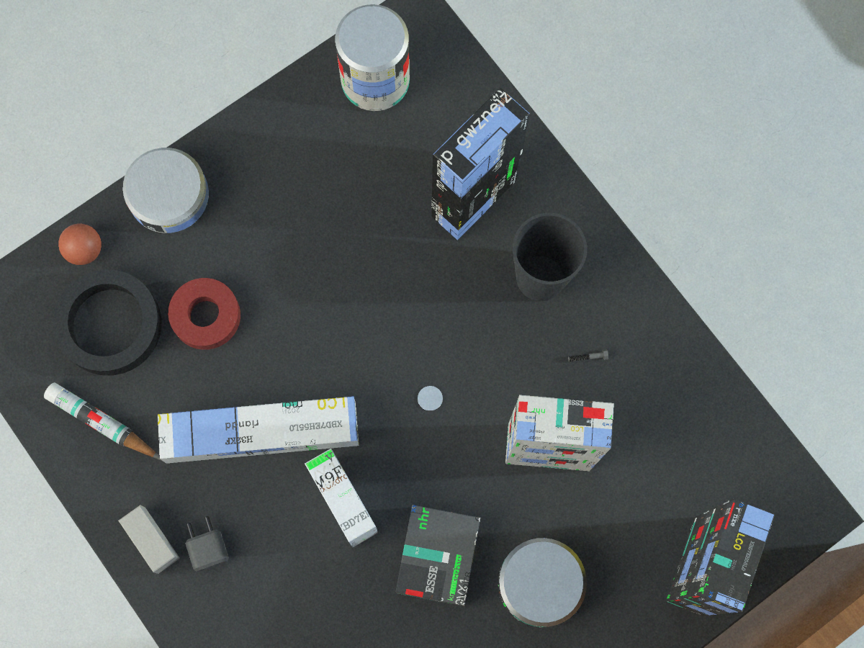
Prompt: Camera distance of the box near column 721, row 559 (m)? No need to be exact. Digits only.
Response: 1.2

Prompt: Distance of the cup near column 547, row 255 from the lens (m)? No need to be exact. Digits only.
Response: 1.4

Prompt: Estimate the camera's range to the block near column 149, row 539. Report lengths in m. No need to be exact. Digits only.
Response: 1.3

Prompt: How far off is the spot at column 88, row 295 from whoever took this picture (m)? No need to be exact. Digits only.
Response: 1.4

Prompt: What is the distance between the box near column 721, row 559 and the spot at column 734, row 637, measured point to point (m)? No need to be exact. Digits only.
Response: 0.3

Prompt: Less than 0.7 meters from the camera: is that where the spot at column 115, row 282 is? (yes/no)
Response: No

